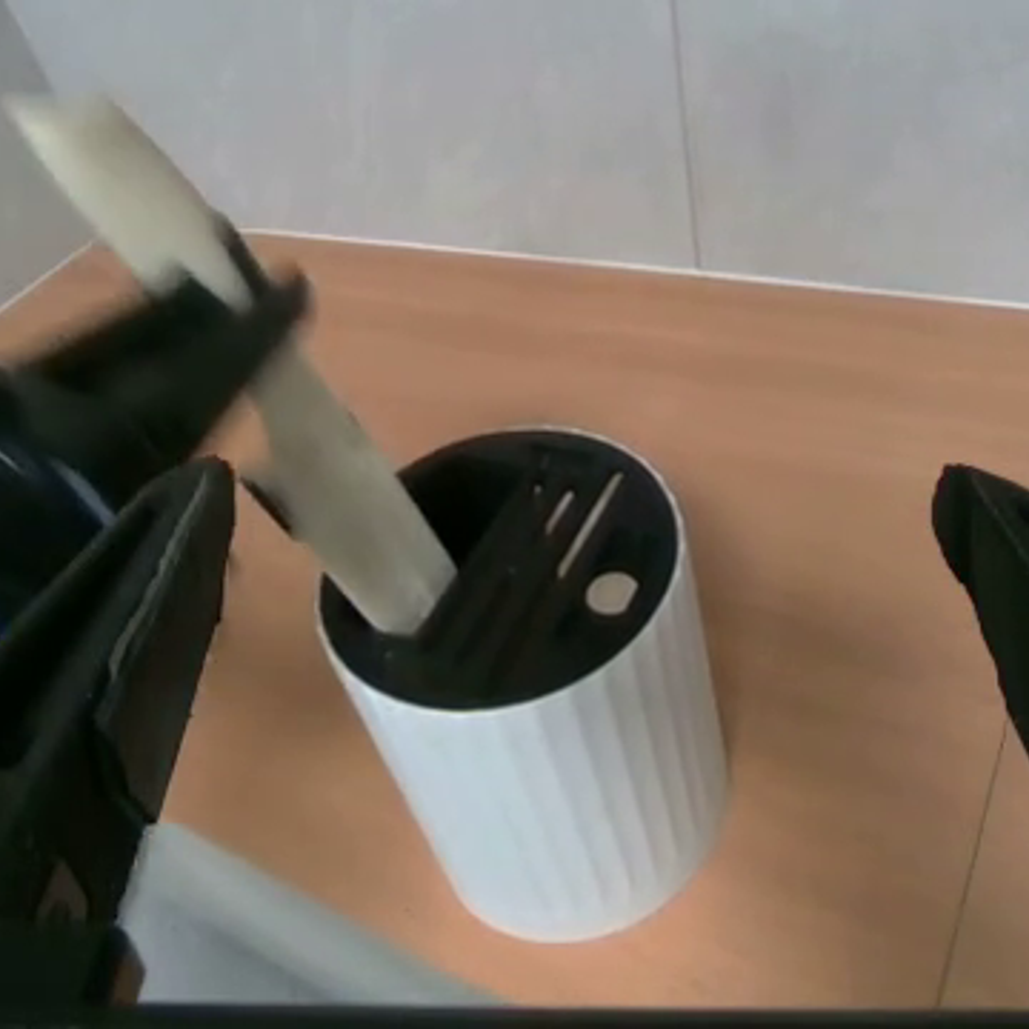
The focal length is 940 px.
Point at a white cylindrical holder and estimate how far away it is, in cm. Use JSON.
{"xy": [535, 710], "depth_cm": 32.7}
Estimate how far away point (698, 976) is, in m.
0.439
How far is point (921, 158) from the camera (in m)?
0.688
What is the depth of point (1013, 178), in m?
0.666
